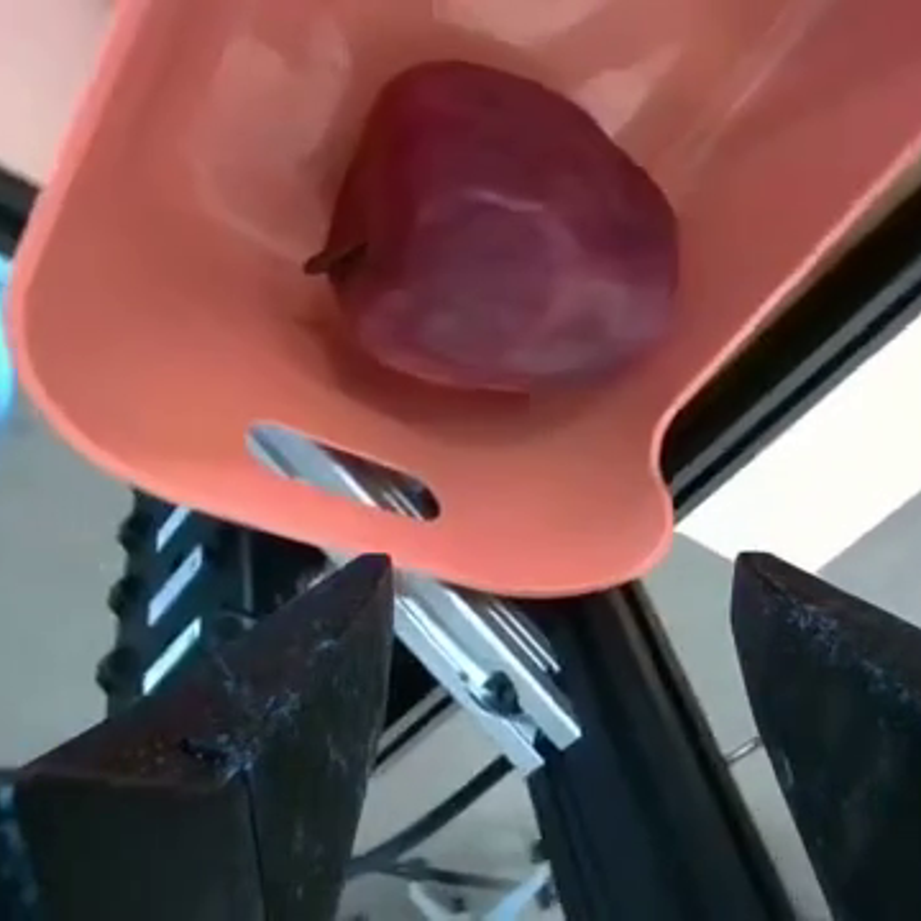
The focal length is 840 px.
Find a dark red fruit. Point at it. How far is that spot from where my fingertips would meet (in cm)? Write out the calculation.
Where the fingertips would meet: pixel (585, 601), depth ≈ 10.9 cm
Dark red fruit: pixel (497, 231), depth ≈ 16.1 cm
Ahead = object depth − fingertip depth = 16.1 − 10.9 = 5.2 cm
Right of the fingertips ≈ -1.2 cm
Down from the fingertips ≈ -6.2 cm
Total distance = √(ahead² + right² + down²) = √(5.2² + (-1.2)² + (-6.2)²) = 8.2 cm
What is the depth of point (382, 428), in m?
0.20
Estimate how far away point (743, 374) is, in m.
0.26
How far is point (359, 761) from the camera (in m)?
0.09
